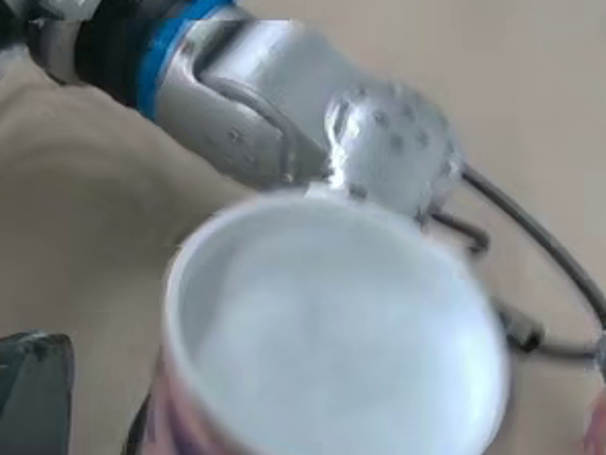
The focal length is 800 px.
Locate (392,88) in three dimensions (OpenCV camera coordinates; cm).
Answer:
(3.2, -5.0, 29.4)

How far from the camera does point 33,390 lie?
8.2 centimetres

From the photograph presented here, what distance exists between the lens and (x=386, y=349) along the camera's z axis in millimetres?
153

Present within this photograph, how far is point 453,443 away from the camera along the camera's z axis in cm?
14.1

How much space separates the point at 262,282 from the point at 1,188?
0.735 feet

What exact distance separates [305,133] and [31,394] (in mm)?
211

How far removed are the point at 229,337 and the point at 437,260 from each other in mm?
48

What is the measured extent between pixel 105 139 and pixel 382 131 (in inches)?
6.03

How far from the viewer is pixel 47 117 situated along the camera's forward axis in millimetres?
374

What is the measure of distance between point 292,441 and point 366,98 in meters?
0.177

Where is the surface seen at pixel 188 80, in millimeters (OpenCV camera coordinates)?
(-43, -54, 296)

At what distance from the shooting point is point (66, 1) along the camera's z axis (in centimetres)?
30.7

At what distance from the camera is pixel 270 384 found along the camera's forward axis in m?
0.140

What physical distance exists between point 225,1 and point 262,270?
7.14 inches

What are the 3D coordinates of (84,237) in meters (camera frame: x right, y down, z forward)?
(-0.093, 0.005, 0.333)

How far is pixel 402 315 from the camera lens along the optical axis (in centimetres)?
15.9

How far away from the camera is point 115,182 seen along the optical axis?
359 millimetres

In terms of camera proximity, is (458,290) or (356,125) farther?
(356,125)

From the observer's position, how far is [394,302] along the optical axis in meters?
0.160
